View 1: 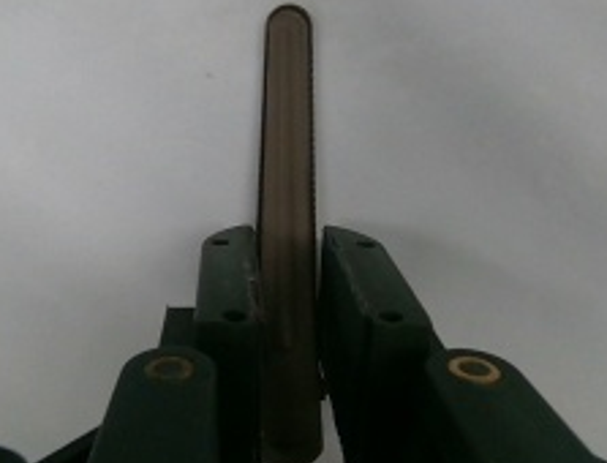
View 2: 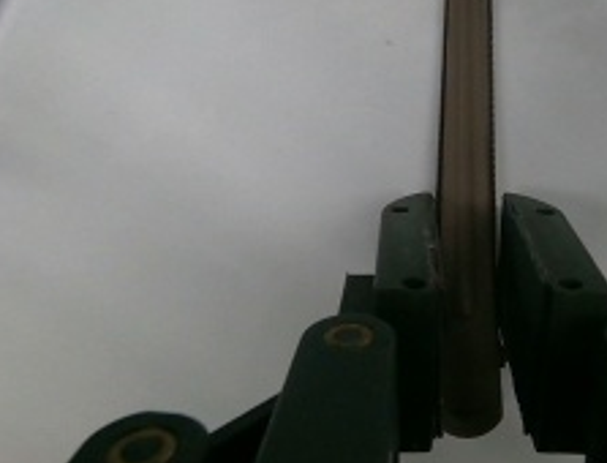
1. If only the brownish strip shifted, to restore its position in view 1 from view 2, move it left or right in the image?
left
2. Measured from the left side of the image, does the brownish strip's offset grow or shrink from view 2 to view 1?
shrink
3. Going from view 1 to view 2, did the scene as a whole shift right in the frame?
yes
